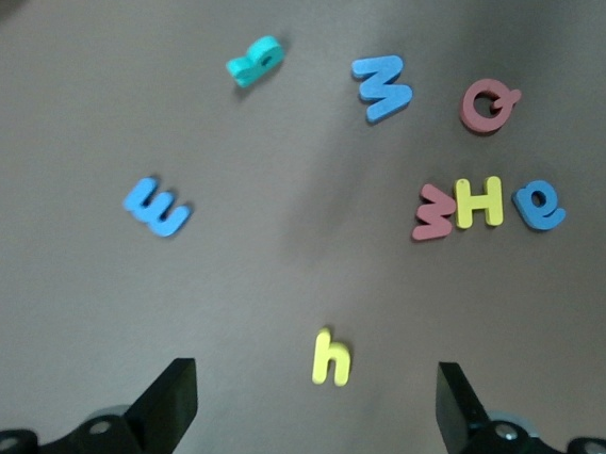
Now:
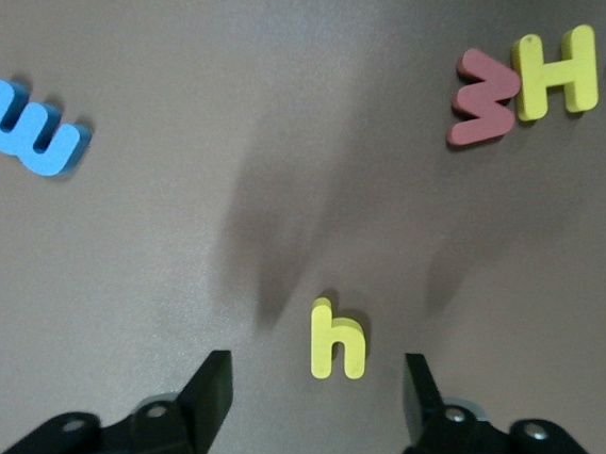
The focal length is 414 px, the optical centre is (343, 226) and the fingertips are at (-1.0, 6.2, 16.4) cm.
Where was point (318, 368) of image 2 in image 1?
[317, 376]
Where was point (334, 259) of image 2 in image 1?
[334, 304]
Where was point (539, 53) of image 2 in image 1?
[468, 190]
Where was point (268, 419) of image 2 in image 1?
[278, 411]
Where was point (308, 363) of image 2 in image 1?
[311, 372]
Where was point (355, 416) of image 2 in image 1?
[339, 412]
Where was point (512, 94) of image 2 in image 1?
[451, 212]
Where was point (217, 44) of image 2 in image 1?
[277, 165]
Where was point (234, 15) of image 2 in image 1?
[289, 150]
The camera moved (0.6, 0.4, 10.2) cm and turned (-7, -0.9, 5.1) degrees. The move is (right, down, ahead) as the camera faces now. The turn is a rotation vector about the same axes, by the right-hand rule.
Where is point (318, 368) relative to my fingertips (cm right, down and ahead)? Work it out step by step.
In image 1: (317, 376)
Lens distortion: small
Corrected for the turn = (317, 376) rotated by (7, 0.9, -5.1) degrees = (335, 322)
Shift in y = 322 - 368 = -46 px
Pixels from centre = 322 - 226 = 96 px
Depth = (focal length * move down - pixels from centre * move ahead) / shift = (414 * 0.4 - 96 * 10.2) / (-46) = (165.6 - 979.2) / (-46) = -813.6 / (-46) = 17.7 cm
Right of the camera = (x - centre x) * depth / focal length = (318 - 343) * 17.7 / 414 = -1.1 cm
Down from the camera = (y - centre y) * depth / focal length = (368 - 226) * 17.7 / 414 = 6.1 cm
Offset = (right, down, depth) - fingertips = (-1.1, 6.1, 17.7) - (-1.0, 6.2, 16.4) = (-0.1, -0.1, 1.3) cm
Between the fingers? maybe
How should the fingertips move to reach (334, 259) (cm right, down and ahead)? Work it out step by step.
In image 1: (334, 304)
Lens distortion: small, but the point shifts too little to triangulate reliably
Depth by eye ~ 17.7 cm
Right of the camera = (x - centre x) * depth / focal length = (334 - 343) * 17.7 / 414 = -0.4 cm
Down from the camera = (y - centre y) * depth / focal length = (259 - 226) * 17.7 / 414 = 1.4 cm
Offset = (right, down, depth) - fingertips = (-0.4, 1.4, 17.7) - (-1.0, 6.2, 16.4) = (0.6, -4.8, 1.3) cm
Between the fingers? no
